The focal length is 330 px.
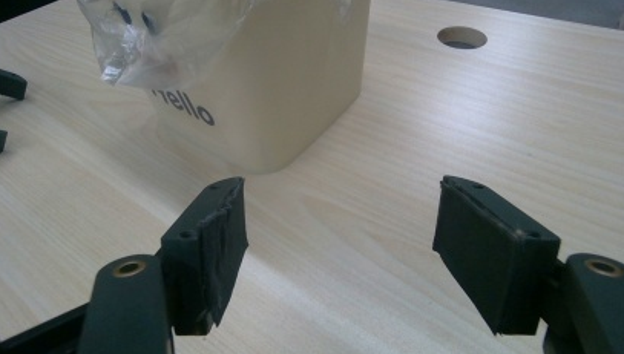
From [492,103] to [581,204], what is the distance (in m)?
0.10

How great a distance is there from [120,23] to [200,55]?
0.06 metres

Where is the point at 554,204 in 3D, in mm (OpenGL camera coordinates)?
(154, -18, -211)

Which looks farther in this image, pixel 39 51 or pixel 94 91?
pixel 39 51

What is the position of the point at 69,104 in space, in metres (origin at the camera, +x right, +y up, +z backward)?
(-0.233, 0.069, -0.315)

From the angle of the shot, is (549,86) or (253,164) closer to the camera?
(253,164)

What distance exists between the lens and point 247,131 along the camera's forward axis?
20.9 centimetres

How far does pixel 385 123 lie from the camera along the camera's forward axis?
268mm

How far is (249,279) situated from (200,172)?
0.314 feet

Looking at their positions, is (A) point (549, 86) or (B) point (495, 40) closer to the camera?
(A) point (549, 86)

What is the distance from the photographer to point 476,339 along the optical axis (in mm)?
164

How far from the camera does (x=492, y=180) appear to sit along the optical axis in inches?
8.90

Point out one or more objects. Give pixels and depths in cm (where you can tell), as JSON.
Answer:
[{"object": "cream square plastic tub", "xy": [278, 83], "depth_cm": 19.4}, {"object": "crumpled clear plastic film", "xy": [161, 26]}]

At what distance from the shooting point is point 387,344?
0.17 m

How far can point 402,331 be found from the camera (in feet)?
0.55

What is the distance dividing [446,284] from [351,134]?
130 millimetres

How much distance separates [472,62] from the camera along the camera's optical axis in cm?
31.7

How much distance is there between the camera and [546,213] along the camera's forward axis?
0.679 feet
